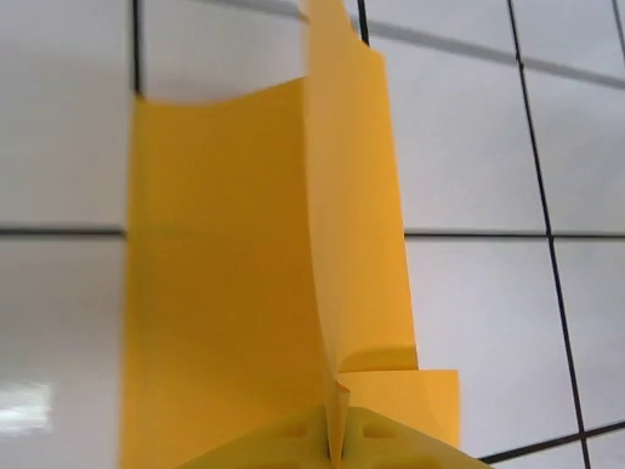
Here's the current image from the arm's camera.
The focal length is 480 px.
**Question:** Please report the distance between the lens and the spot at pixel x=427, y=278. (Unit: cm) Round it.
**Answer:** 21 centimetres

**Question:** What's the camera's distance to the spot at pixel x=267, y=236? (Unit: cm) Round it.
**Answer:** 18 centimetres

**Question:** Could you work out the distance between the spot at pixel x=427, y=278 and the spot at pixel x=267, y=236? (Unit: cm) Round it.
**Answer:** 7 centimetres

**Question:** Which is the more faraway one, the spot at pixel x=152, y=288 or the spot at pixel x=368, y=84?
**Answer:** the spot at pixel x=368, y=84

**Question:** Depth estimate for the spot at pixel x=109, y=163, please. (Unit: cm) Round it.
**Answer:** 17 centimetres

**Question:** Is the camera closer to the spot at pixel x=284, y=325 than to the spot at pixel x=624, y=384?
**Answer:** yep

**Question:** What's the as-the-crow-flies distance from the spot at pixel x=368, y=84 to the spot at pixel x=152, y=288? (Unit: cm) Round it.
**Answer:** 13 centimetres

